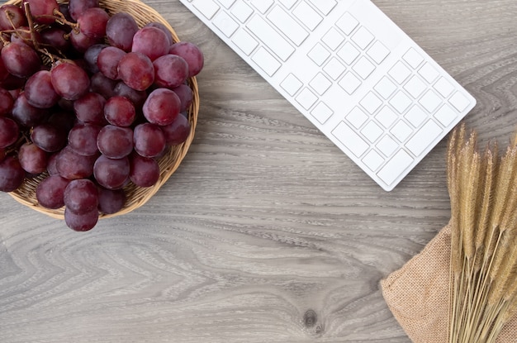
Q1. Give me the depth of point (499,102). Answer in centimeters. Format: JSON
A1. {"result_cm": 72.4}

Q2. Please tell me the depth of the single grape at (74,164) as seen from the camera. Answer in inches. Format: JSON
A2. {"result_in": 24.2}

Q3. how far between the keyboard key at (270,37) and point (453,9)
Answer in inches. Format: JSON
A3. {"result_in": 6.9}

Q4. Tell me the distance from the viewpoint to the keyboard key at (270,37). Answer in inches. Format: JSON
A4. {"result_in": 27.5}

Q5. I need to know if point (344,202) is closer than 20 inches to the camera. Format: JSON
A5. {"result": false}

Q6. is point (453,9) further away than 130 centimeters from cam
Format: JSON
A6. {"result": false}

